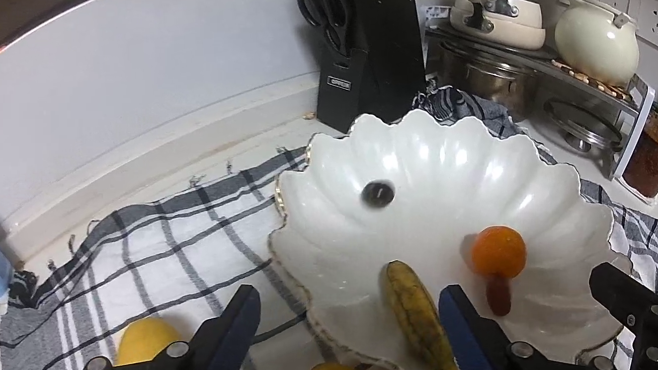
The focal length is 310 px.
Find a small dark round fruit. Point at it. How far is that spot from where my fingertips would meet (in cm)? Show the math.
Where the fingertips would meet: pixel (348, 289), depth ~ 13.1 cm
Small dark round fruit: pixel (378, 194), depth ~ 29.6 cm
Ahead = object depth - fingertip depth = 29.6 - 13.1 = 16.5 cm
Right of the fingertips ~ 2.9 cm
Down from the fingertips ~ -5.0 cm
Total distance = sqrt(ahead**2 + right**2 + down**2) = sqrt(16.5**2 + 2.9**2 + (-5.0)**2) = 17.5 cm
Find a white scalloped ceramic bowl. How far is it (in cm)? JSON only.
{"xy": [452, 171], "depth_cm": 31.4}
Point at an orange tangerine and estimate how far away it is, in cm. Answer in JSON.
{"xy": [498, 253], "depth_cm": 21.2}
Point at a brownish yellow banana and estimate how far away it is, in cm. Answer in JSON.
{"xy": [420, 315], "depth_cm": 17.3}
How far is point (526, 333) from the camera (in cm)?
18.9
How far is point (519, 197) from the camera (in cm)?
28.7
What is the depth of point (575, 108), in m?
0.460
